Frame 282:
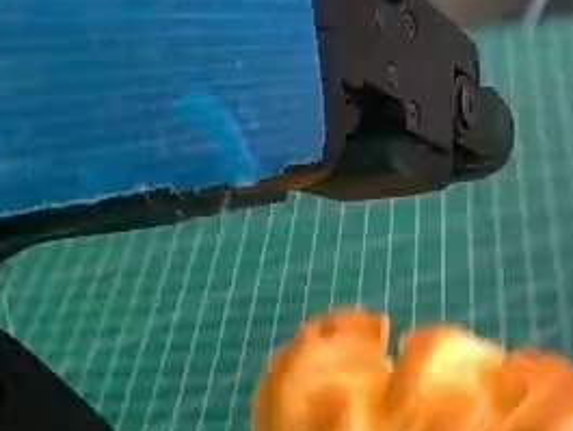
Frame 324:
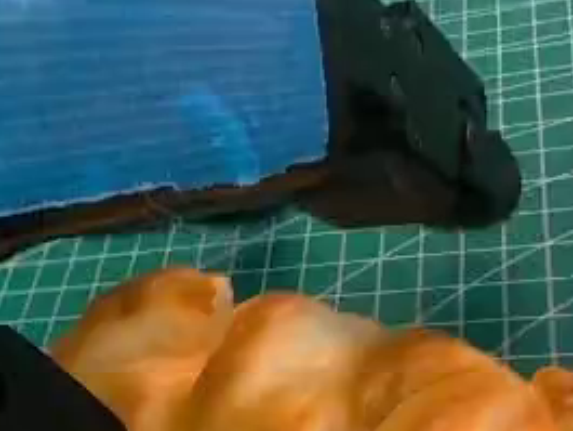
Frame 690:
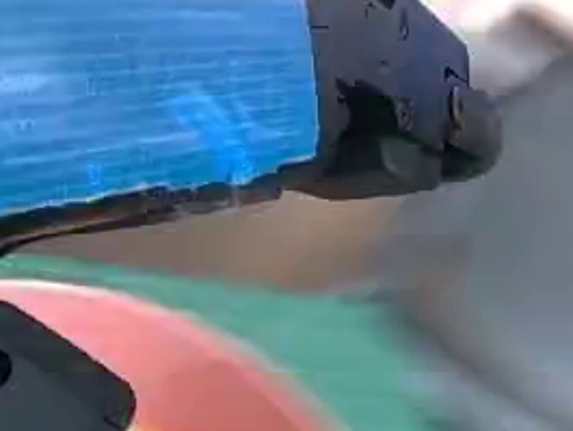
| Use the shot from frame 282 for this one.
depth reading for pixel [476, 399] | 199 millimeters. |
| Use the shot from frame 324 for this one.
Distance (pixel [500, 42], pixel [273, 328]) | 130 millimeters. |
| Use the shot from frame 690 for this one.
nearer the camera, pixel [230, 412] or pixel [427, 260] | Pixel [230, 412]. |
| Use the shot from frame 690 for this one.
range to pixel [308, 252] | 1760 millimeters. |
